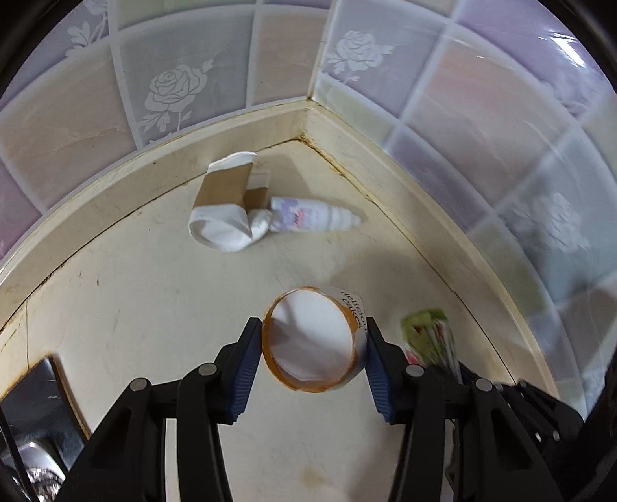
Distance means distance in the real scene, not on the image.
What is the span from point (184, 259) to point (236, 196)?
6.3 cm

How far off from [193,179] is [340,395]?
0.208 metres

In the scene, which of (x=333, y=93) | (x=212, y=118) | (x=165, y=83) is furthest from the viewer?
(x=333, y=93)

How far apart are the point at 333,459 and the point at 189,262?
16.9 centimetres

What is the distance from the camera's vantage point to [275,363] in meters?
0.098

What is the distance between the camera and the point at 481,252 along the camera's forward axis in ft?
0.530

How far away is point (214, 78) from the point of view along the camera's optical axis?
13.7cm

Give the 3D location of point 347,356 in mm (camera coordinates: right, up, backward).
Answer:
(15, -41, -88)

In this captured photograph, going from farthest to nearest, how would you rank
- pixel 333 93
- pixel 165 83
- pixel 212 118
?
pixel 333 93, pixel 212 118, pixel 165 83

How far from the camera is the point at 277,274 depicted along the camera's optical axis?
0.168 meters

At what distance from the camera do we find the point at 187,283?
15.2 centimetres

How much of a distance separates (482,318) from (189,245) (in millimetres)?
255

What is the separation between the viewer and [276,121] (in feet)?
0.666

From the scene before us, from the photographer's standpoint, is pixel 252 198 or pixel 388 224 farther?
pixel 388 224

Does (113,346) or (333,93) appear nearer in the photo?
(113,346)

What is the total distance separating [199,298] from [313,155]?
6.72 inches

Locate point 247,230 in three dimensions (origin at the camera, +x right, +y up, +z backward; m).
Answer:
(-0.036, 0.012, -0.138)

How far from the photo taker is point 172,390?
6.4 cm

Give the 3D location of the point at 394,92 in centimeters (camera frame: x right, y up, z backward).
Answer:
(6.6, 12.3, -15.0)

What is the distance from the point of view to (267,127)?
203 millimetres

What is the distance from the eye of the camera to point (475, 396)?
55 millimetres

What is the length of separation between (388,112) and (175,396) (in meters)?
0.220

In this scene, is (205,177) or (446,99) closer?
(446,99)
